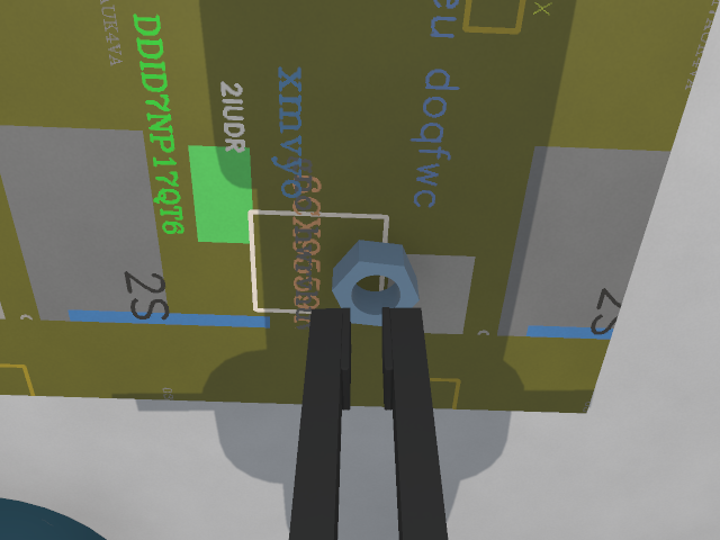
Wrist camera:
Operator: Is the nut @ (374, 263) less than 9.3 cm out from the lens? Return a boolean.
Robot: False
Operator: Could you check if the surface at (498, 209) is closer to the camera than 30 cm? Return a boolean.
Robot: True
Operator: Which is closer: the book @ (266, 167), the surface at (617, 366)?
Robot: The book @ (266, 167).
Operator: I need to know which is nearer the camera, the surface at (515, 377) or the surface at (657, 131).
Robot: The surface at (657, 131).
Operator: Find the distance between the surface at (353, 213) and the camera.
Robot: 17.1 cm.
